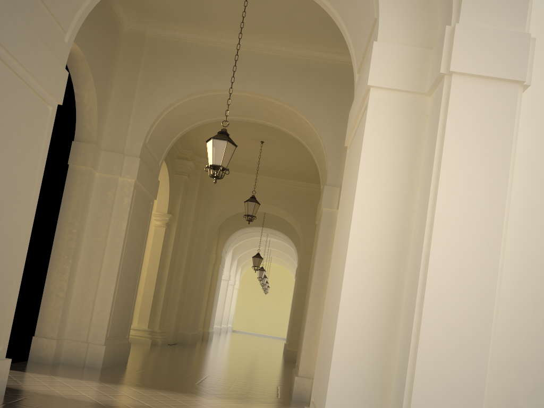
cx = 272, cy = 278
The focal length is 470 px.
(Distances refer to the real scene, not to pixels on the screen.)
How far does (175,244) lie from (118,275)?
23.7 ft

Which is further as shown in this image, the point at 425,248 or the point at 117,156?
the point at 117,156

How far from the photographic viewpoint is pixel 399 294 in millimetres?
4063

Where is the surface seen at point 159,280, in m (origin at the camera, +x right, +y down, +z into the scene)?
(-3.74, 0.08, 15.41)

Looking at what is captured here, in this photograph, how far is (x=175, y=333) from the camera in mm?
16442

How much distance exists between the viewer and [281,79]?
8.98 m

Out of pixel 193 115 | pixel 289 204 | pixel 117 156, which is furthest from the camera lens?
pixel 289 204

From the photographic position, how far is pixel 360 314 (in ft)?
13.3

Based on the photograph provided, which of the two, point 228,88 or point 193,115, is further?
point 193,115

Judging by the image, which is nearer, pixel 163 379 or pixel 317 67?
pixel 163 379

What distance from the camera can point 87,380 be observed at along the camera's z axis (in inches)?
281

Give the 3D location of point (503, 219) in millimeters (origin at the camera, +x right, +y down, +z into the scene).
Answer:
(1846, -467, 3712)

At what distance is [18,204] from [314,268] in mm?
5008

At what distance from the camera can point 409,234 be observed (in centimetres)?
411

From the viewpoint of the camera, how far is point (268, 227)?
71.9ft

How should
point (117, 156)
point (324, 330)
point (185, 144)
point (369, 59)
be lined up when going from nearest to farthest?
point (369, 59) < point (324, 330) < point (117, 156) < point (185, 144)

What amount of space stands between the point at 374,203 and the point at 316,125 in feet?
17.2

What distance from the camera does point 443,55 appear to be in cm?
386

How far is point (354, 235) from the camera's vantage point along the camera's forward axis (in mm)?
4118

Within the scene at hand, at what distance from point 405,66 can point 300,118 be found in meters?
5.18

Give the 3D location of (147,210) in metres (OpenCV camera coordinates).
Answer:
(-2.63, -1.44, 9.88)

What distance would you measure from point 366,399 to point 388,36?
3.30 meters

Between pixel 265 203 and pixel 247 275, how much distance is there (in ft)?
87.9
